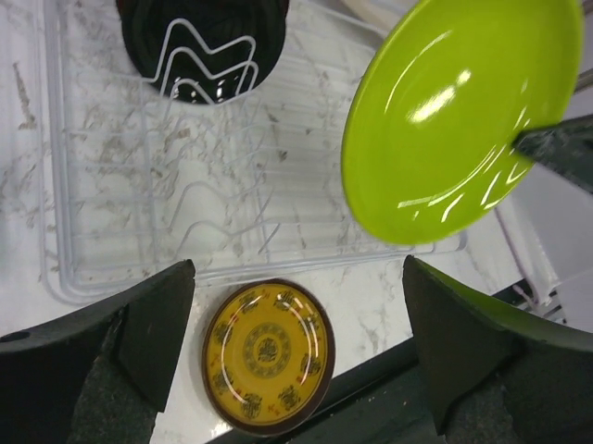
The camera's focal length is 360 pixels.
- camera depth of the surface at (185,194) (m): 0.369
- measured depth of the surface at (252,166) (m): 0.417
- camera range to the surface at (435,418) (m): 0.113
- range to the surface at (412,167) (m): 0.207
